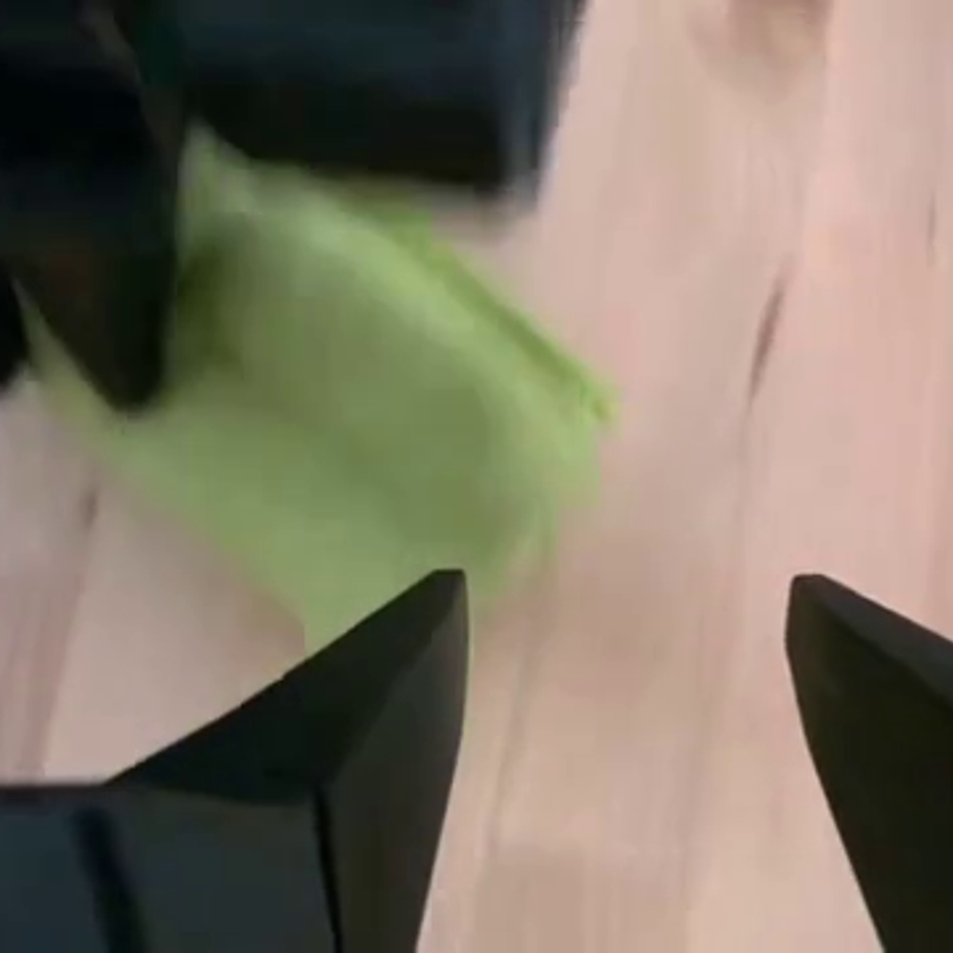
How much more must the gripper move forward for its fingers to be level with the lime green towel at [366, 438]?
Close to 3.1 in.
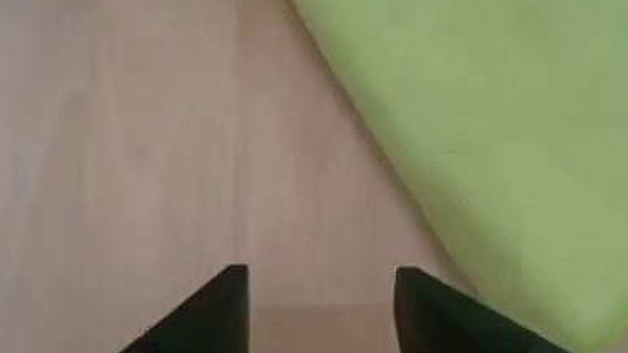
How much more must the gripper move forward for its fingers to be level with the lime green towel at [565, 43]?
Close to 2.9 in.
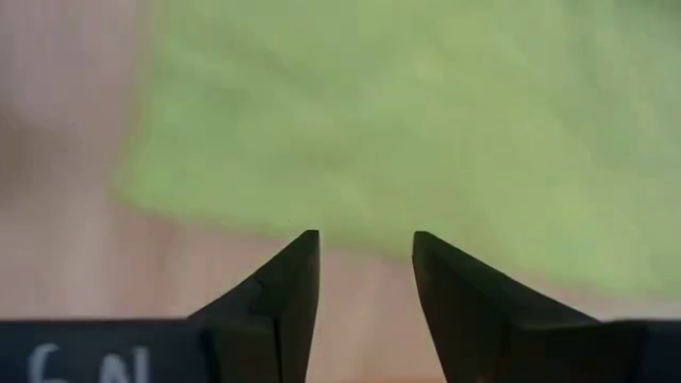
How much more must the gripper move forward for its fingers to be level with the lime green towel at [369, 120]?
Close to 2.3 in.
